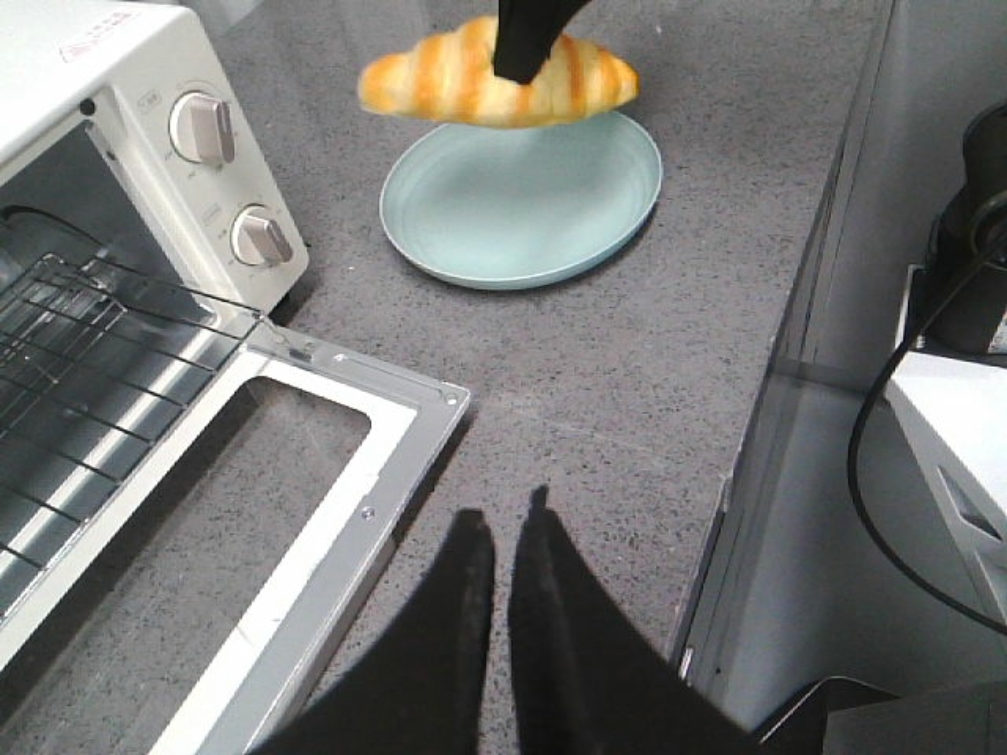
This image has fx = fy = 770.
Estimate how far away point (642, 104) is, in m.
0.62
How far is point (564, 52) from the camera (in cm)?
42.8
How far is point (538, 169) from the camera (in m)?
0.58
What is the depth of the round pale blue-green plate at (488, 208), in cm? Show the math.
Real span ≈ 19.2 cm
Edges: (381, 214), (659, 193)
Span in pixels = √((659 − 381)² + (214 − 193)²) = 279 px
Depth = focal length × real span / span in pixels = 770 × 19.2 / 279 = 53.0 cm
